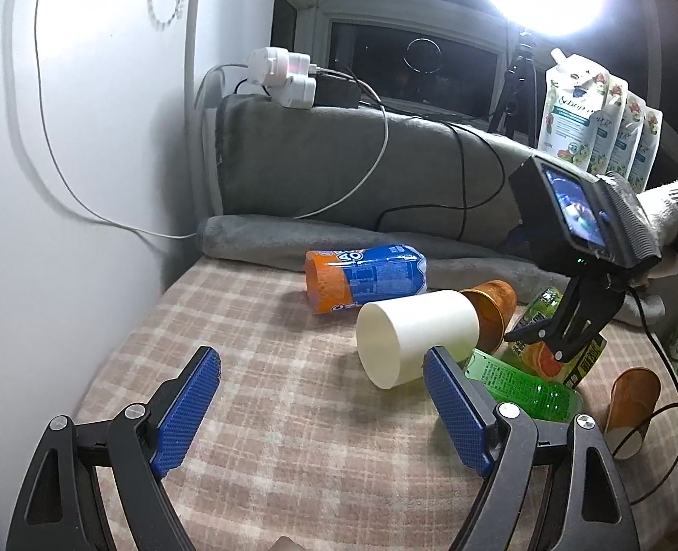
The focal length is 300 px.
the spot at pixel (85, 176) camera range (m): 0.195
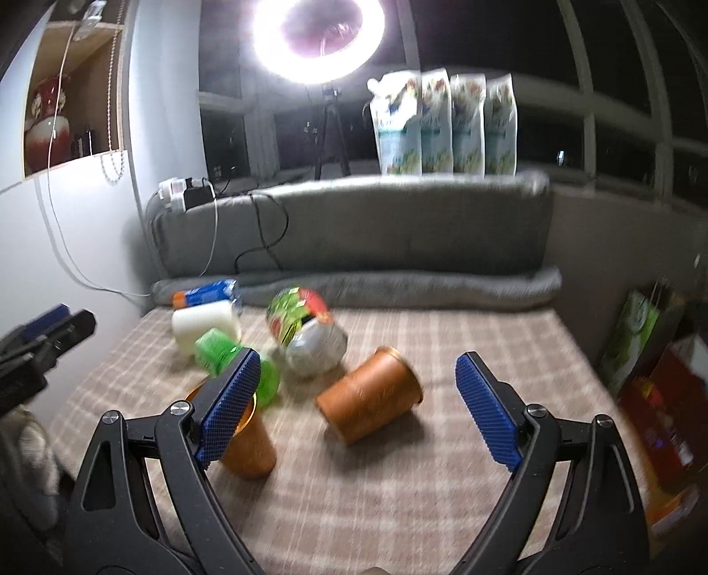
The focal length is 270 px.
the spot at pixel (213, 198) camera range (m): 0.486
